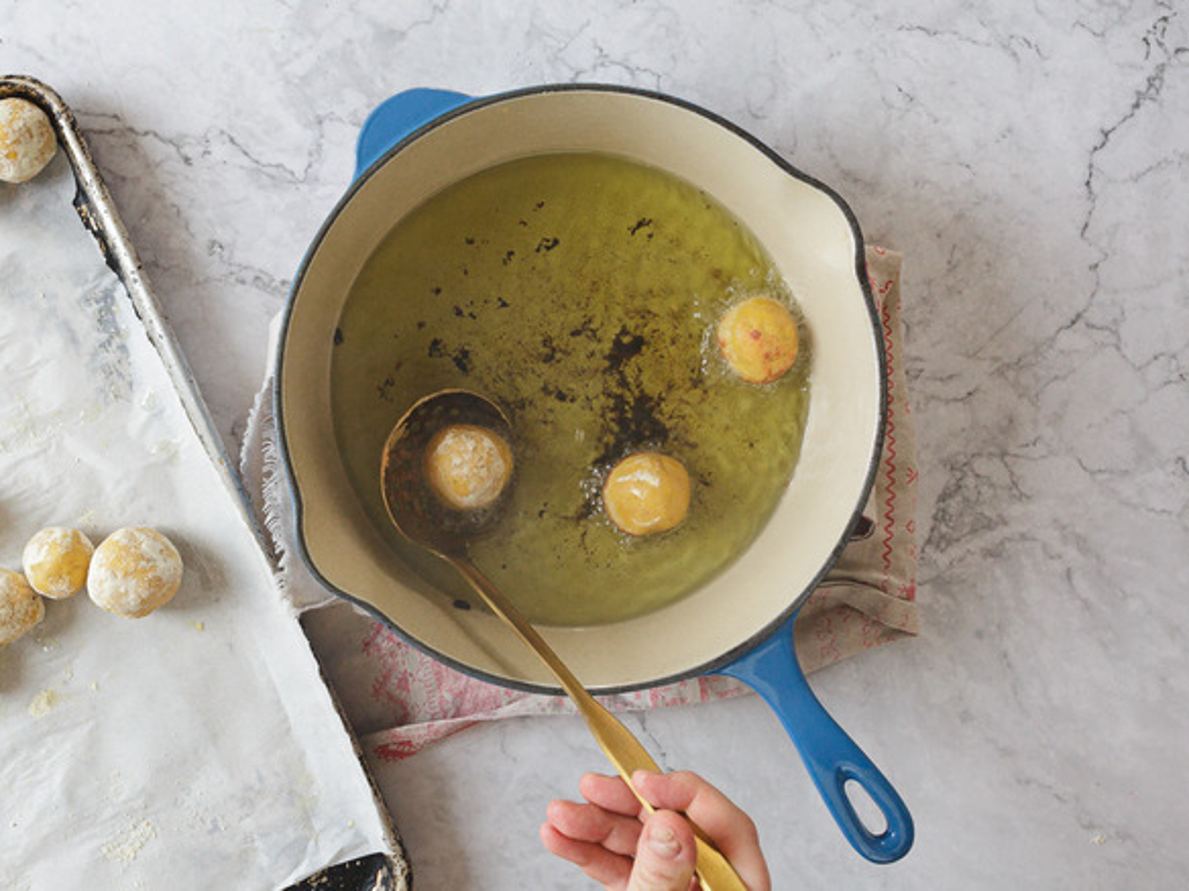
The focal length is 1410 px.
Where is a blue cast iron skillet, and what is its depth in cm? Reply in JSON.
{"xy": [746, 654], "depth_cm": 62.8}
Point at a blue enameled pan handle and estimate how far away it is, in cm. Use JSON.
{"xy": [825, 747], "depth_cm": 61.9}
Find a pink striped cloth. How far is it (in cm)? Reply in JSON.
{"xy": [825, 625], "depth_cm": 73.3}
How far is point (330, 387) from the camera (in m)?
0.700
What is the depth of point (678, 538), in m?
0.712
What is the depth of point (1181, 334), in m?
0.744
